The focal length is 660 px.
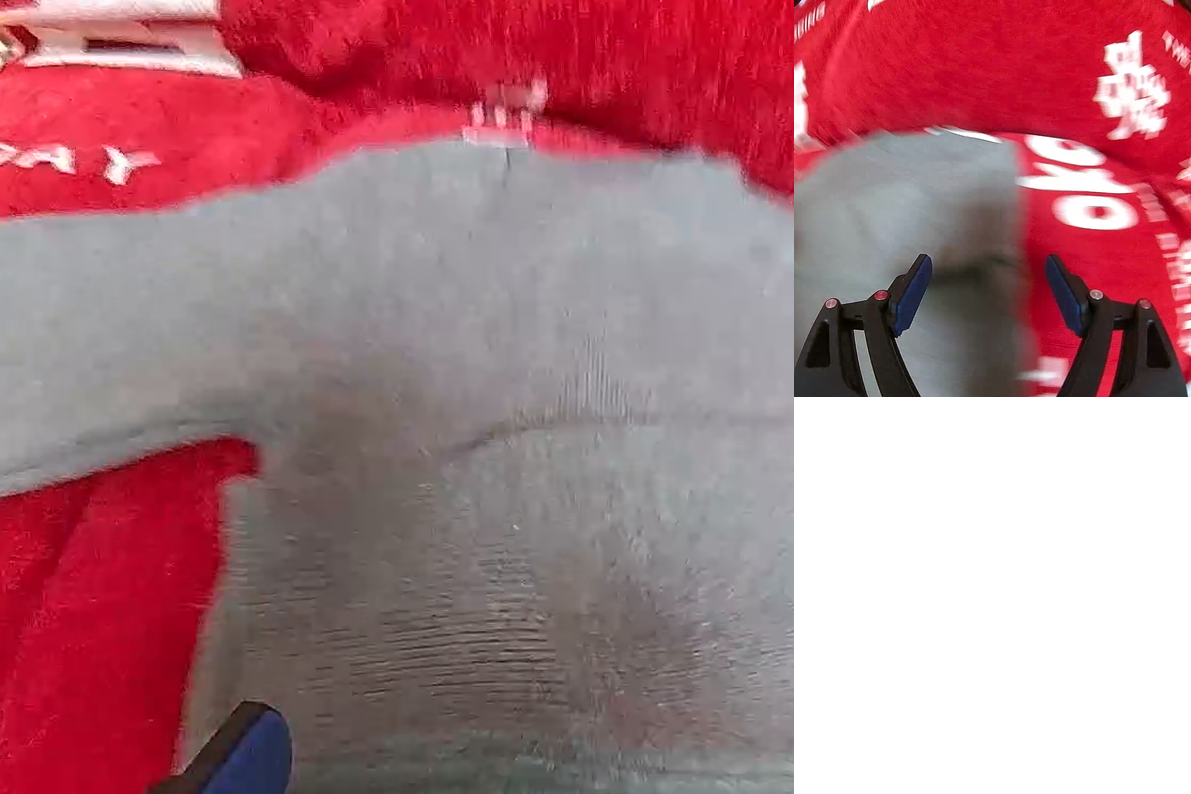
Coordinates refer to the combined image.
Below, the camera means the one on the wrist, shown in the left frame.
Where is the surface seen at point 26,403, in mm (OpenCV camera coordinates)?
(-123, -4, 194)

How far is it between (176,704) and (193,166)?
24.4cm

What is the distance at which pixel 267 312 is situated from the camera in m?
0.216

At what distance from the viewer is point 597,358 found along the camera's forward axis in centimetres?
21.1

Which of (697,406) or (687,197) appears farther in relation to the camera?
(687,197)

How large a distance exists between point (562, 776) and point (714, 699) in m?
0.047

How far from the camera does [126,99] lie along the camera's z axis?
1.076ft

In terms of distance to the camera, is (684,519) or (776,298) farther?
(776,298)

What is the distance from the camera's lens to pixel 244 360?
199 millimetres

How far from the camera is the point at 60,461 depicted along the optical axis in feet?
0.595

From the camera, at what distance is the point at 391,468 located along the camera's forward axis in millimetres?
177

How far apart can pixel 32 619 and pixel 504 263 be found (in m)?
0.200

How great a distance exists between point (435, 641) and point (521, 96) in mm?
279

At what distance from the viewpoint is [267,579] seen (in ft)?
0.527

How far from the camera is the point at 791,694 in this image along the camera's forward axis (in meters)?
0.141

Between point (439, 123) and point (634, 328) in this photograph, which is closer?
point (634, 328)

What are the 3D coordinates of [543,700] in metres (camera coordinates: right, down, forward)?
(0.033, 0.071, 0.141)
